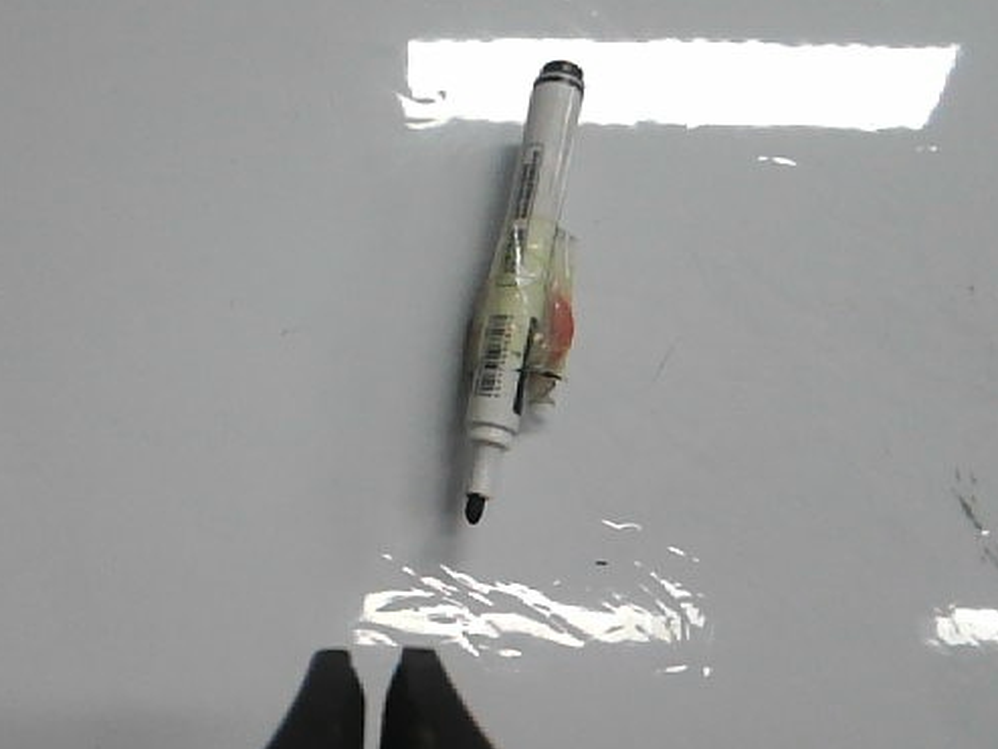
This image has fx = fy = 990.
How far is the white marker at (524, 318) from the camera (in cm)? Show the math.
Actual size: about 13.2 cm
Opposite edges: (473, 524), (583, 86)
Size in the image = sqrt((583 - 473)^2 + (524 - 86)^2) = 452 px
Distance = focal length * actual size / size in the image = 990 * 13.2 / 452 = 28.9 cm
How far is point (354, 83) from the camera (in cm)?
31.1
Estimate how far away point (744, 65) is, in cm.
32.2
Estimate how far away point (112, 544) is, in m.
0.272
